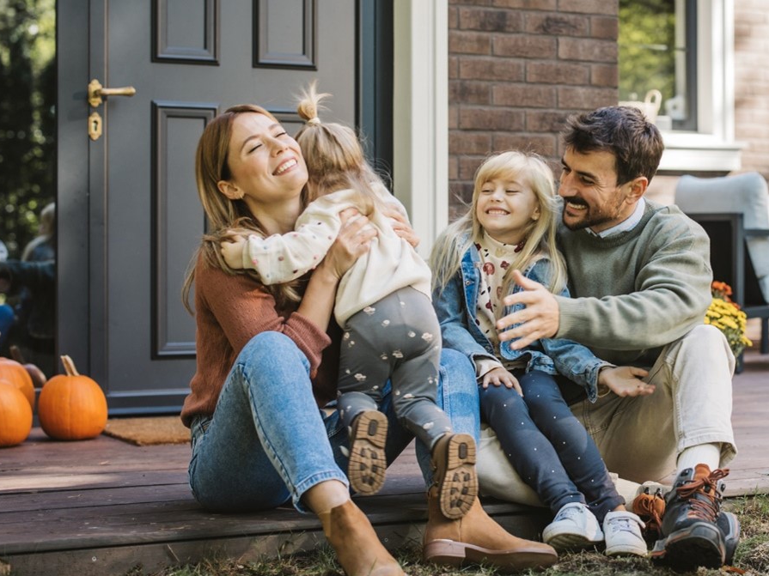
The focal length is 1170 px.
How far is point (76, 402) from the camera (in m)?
3.279
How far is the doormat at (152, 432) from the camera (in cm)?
339.1
